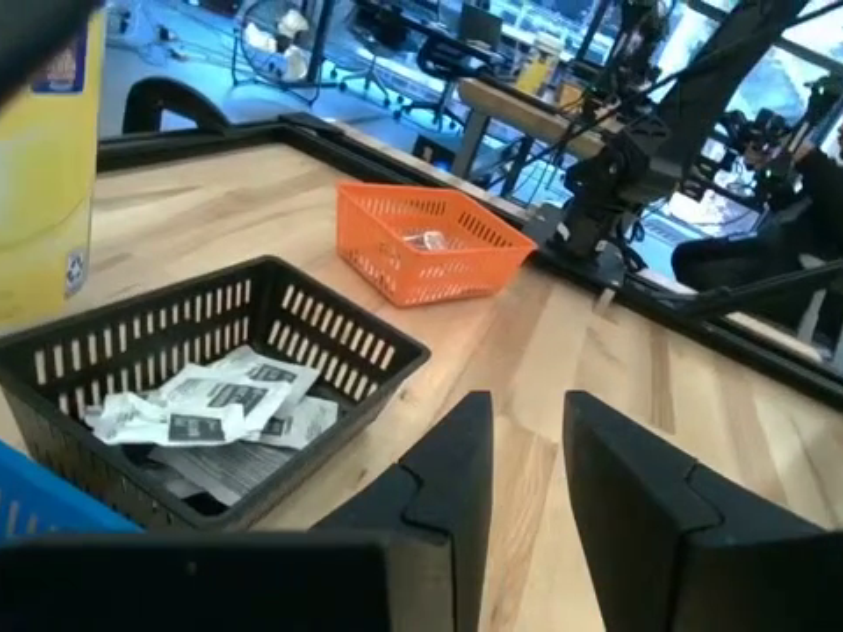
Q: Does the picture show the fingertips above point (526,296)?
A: No.
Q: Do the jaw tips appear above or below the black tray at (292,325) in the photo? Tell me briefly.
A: In the photo, the jaw tips are below the black tray at (292,325).
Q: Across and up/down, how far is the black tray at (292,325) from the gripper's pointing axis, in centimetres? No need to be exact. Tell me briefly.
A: It's 12 cm to the left and 6 cm down.
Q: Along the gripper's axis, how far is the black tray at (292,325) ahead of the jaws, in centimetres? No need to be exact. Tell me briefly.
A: It's 21 cm.
